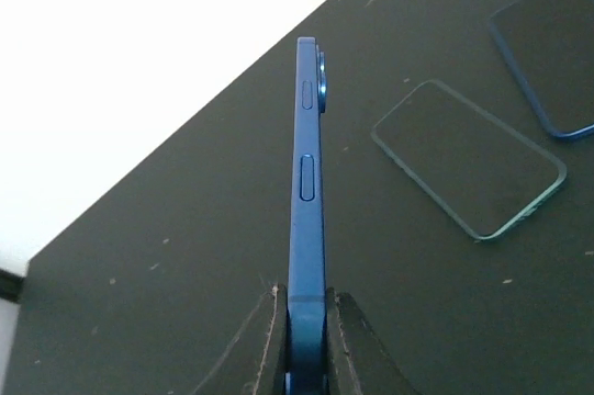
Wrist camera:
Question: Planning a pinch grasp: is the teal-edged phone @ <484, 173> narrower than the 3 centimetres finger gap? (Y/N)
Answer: N

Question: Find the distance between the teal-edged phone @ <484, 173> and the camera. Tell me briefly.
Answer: Estimated at 29.4 centimetres.

